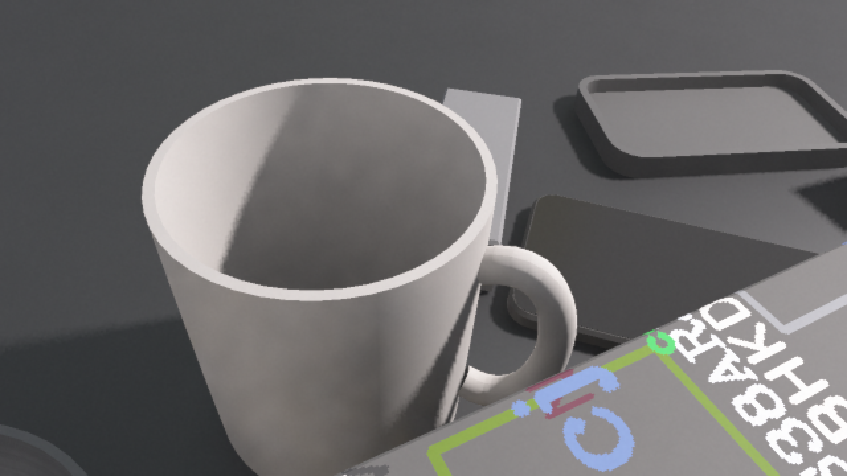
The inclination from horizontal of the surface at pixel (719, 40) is 0 deg.
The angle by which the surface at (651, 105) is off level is 0 deg.
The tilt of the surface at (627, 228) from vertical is 90 deg.
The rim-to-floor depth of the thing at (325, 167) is 0.09m.
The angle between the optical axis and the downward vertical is 46 deg.
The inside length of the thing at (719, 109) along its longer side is 0.13m.
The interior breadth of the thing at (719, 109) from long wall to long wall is 0.07m.
